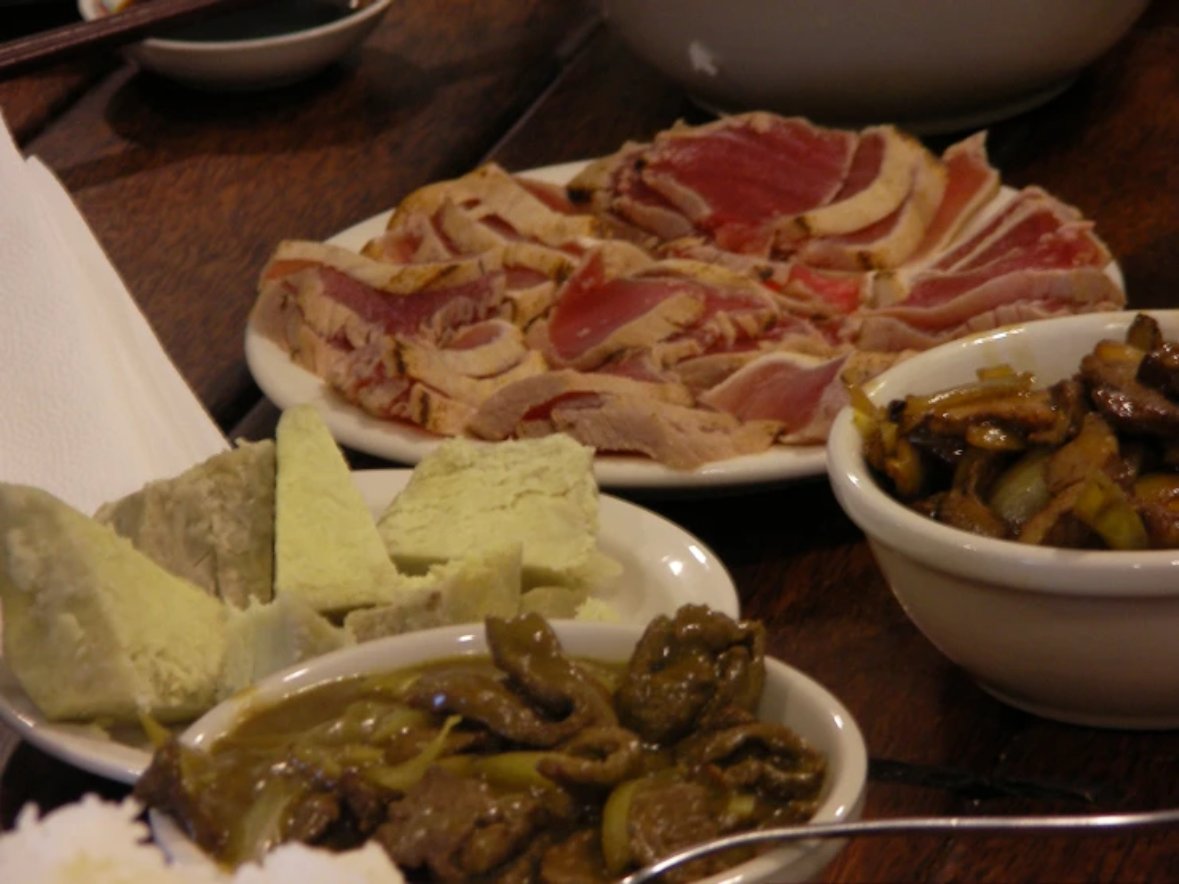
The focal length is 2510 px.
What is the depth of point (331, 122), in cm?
108.4
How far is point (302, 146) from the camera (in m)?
1.059
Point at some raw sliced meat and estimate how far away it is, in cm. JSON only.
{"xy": [723, 179], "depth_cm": 91.3}
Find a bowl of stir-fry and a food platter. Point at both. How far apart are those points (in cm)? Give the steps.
Bowl of stir-fry: pixel (519, 752), depth: about 53.7 cm
Food platter: pixel (603, 468), depth: about 72.3 cm
Gap across the image: about 6.2 cm
Depth gap = 72.3 - 53.7 = 18.6 cm
Total distance = sqrt(gap across the image^2 + depth gap^2) = sqrt(6.2^2 + 18.6^2) = 19.6 cm
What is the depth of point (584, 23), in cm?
119.2
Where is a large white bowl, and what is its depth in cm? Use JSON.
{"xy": [597, 645], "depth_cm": 57.5}
